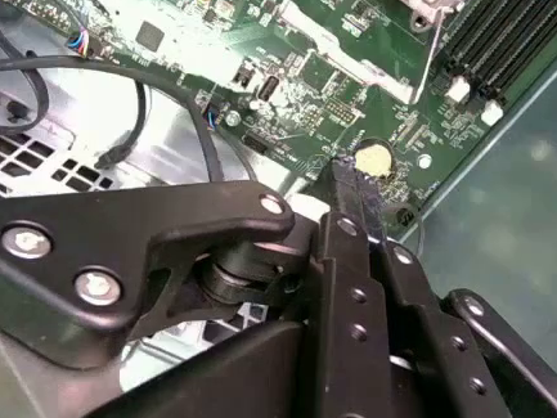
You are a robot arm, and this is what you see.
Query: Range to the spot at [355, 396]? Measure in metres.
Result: 0.067
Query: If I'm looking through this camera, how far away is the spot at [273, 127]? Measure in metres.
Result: 0.260
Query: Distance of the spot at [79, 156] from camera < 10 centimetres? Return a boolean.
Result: false
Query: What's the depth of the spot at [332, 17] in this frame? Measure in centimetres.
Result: 23.5
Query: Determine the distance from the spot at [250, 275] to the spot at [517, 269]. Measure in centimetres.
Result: 12.8
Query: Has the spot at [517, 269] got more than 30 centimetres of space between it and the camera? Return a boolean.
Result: false
